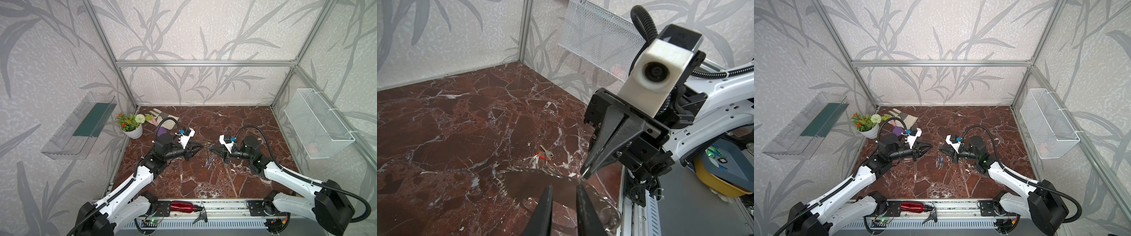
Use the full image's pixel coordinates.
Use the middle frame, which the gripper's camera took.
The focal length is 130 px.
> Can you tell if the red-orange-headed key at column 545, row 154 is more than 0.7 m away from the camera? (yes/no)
No
